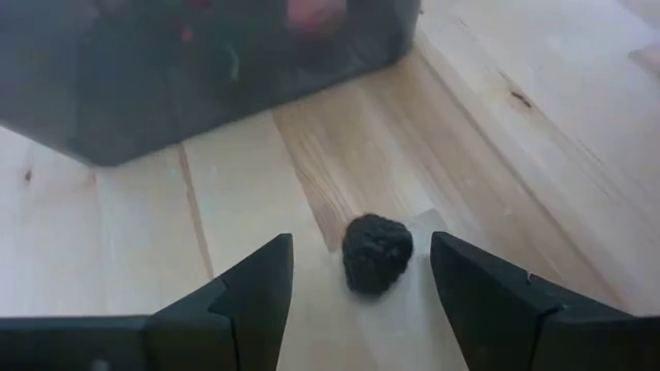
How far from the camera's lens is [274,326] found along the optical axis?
82 mm

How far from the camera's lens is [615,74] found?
14.2 centimetres

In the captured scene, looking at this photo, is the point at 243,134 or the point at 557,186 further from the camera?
the point at 243,134

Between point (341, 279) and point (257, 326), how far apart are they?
5.4 cm

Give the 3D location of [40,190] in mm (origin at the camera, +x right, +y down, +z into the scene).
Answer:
(-136, 1, 155)

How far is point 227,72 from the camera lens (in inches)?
5.11

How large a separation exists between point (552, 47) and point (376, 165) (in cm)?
10.1

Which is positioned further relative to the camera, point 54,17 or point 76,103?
point 76,103

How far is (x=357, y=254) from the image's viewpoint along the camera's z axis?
0.349ft

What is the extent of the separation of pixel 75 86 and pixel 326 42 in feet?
0.30

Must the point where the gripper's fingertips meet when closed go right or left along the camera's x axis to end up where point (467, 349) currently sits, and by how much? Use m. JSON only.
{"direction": "right", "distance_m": 0.024}

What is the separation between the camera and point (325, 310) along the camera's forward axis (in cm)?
11.5

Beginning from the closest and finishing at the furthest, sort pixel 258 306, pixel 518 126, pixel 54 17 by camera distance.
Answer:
pixel 258 306 → pixel 54 17 → pixel 518 126

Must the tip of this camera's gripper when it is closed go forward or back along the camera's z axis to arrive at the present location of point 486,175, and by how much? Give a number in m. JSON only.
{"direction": "forward", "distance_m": 0.020}

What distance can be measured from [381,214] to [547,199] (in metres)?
0.06

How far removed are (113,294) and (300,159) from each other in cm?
9.0

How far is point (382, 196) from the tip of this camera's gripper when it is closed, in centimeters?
2.8

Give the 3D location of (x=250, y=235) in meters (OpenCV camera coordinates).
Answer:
(-0.032, 0.019, 0.131)

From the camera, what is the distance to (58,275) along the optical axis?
134 mm

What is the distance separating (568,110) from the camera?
137 mm

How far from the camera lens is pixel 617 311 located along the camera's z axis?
0.06m

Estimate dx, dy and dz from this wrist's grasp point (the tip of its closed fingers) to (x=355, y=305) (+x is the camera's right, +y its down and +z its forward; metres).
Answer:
(-0.002, 0.022, 0.005)

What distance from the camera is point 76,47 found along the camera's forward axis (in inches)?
4.05

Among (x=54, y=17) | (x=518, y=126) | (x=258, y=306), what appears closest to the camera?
(x=258, y=306)

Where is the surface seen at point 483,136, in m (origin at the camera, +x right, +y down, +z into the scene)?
(0.063, -0.021, 0.137)

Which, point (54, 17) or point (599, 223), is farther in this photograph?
point (599, 223)

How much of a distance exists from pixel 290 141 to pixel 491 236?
0.293 feet
